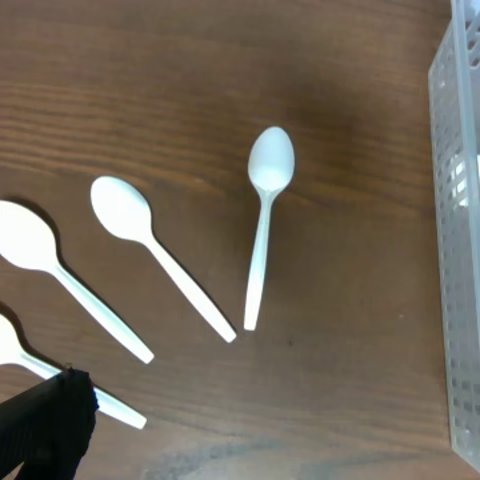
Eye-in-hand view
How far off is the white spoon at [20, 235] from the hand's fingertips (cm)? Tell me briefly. Estimated at 31.2 centimetres.
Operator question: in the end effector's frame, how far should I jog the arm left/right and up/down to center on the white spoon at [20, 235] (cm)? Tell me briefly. It's 20.6 centimetres left and 6.8 centimetres down.
